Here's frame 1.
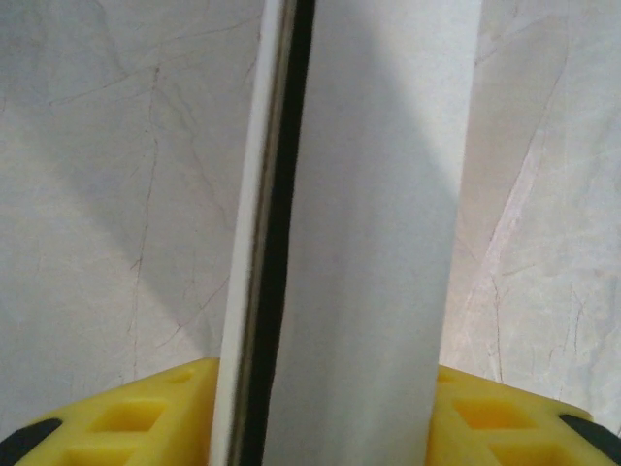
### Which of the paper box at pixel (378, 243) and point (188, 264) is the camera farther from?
Point (188, 264).

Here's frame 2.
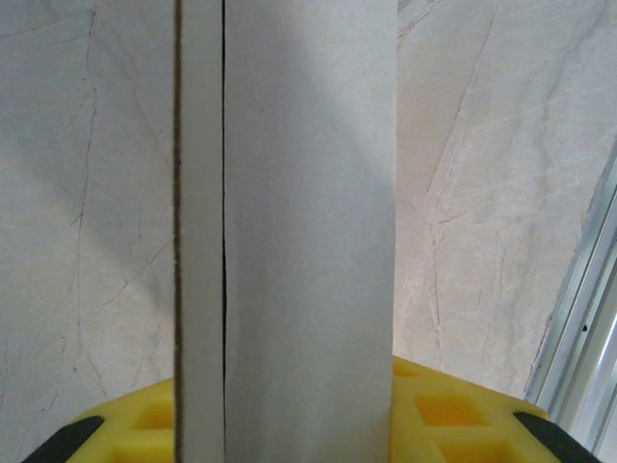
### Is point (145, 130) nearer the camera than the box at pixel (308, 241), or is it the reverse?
Looks like the box at pixel (308, 241).

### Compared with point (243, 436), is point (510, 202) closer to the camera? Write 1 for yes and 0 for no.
0

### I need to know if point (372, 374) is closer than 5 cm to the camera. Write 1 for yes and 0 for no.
0

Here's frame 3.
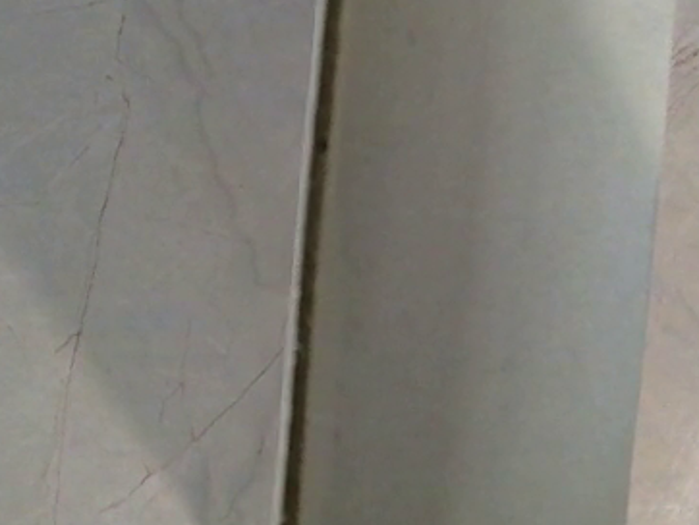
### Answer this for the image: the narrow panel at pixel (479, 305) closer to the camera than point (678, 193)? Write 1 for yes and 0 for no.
1

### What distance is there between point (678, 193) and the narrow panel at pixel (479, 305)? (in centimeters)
14.2 cm

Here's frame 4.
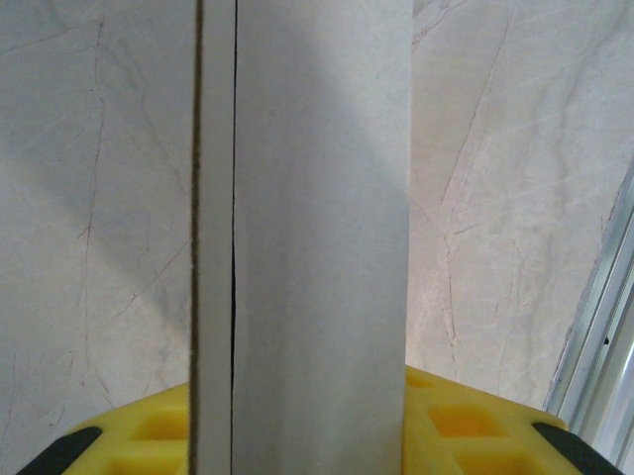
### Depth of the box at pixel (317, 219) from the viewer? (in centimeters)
The box at pixel (317, 219) sits about 6.7 cm away.

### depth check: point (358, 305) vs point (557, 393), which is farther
Point (557, 393) is farther.

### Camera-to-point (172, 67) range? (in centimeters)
18.6 cm or so.

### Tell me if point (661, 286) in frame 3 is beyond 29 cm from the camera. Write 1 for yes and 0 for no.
0

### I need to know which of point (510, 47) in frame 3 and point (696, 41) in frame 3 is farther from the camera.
I think point (696, 41) in frame 3.

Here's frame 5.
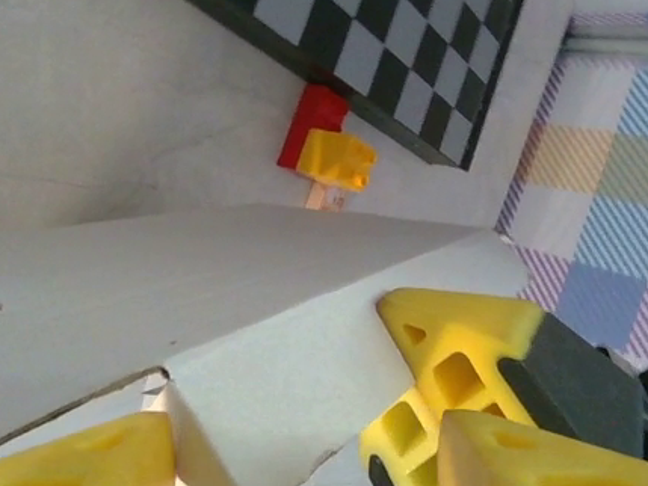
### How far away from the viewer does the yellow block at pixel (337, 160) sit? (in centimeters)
Depth: 39.6 cm.

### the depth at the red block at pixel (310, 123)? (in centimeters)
The red block at pixel (310, 123) sits about 41.9 cm away.

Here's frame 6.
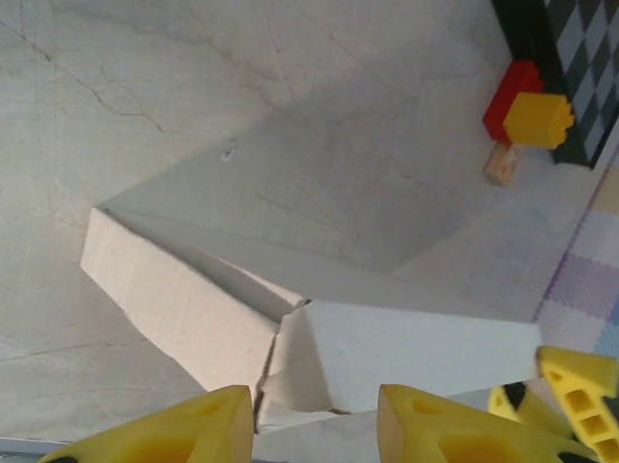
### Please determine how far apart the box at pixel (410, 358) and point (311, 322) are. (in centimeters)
About 4.3 cm.

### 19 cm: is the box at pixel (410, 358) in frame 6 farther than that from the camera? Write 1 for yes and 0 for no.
0

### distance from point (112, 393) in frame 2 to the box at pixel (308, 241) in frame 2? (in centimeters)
The distance is about 17.5 cm.

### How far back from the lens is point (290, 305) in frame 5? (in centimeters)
13.2 cm from the camera.

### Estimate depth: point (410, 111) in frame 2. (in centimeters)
Approximately 19.7 cm.

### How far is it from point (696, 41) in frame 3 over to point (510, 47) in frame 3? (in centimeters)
Just about 14.6 cm.

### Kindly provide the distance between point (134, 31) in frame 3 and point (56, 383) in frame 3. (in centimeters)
9.1 cm or so.

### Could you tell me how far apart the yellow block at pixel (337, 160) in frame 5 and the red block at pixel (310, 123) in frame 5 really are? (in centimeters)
It's about 4.2 cm.

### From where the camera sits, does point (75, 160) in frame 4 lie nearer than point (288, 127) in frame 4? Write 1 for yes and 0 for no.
0

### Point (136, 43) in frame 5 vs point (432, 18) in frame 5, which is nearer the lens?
Should be point (136, 43) in frame 5.

